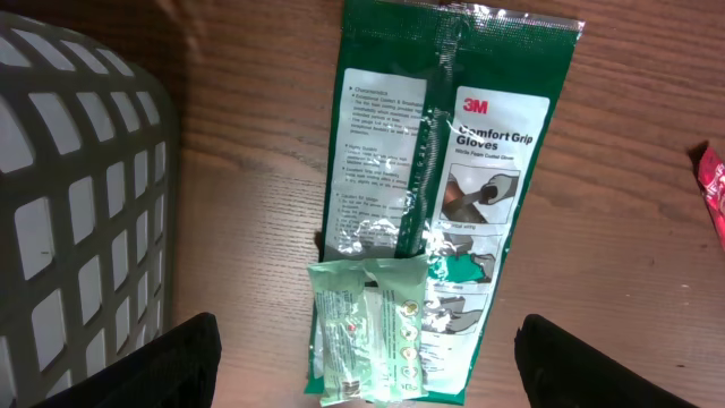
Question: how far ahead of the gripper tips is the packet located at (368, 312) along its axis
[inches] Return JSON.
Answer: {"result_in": 4.9}

